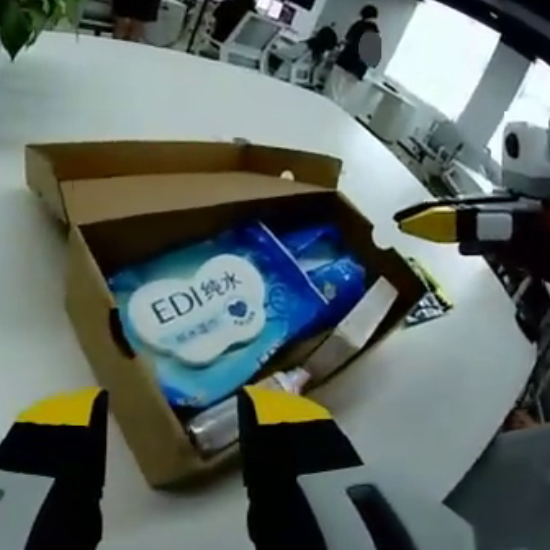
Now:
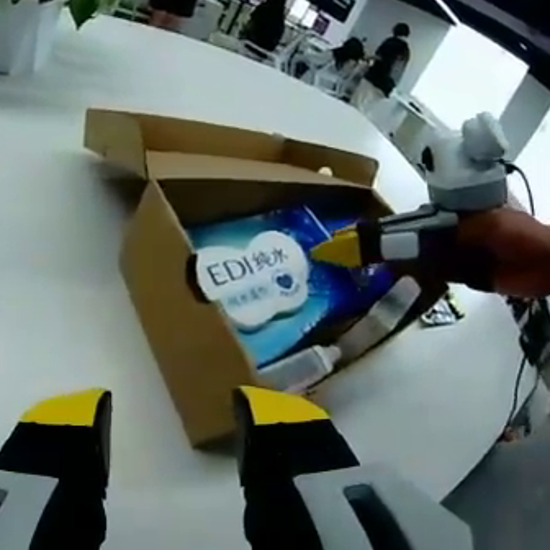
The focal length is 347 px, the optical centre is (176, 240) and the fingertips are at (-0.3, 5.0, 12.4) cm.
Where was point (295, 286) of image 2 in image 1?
[250, 313]
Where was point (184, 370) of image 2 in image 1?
[128, 418]
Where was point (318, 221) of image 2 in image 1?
[275, 237]
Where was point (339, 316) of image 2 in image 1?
[302, 339]
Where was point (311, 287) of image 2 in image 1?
[270, 310]
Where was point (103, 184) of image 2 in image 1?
[47, 222]
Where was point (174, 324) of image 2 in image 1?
[113, 374]
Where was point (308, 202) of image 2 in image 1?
[263, 217]
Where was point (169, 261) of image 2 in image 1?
[98, 311]
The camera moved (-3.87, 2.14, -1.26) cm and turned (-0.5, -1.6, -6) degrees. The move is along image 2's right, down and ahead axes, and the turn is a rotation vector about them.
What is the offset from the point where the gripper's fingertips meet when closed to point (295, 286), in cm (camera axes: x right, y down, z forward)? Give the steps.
Same point in image 1: (250, 313)
Lens distortion: too large to triangulate
Depth ≈ 26.4 cm
Right of the camera ≈ 9.5 cm
Down from the camera ≈ 3.7 cm
From the fingertips = (right, down, depth) - fingertips = (9.5, 3.7, 26.4) - (-0.3, 5.0, 12.4) = (9.8, -1.3, 14.0) cm
Between the fingers? no
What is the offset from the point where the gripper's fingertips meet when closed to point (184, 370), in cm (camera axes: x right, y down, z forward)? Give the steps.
Same point in image 1: (128, 418)
Lens distortion: too large to triangulate
Depth ≈ 19.7 cm
Right of the camera ≈ 0.5 cm
Down from the camera ≈ 7.8 cm
From the fingertips = (right, down, depth) - fingertips = (0.5, 7.8, 19.7) - (-0.3, 5.0, 12.4) = (0.8, 2.8, 7.3) cm
Between the fingers? no
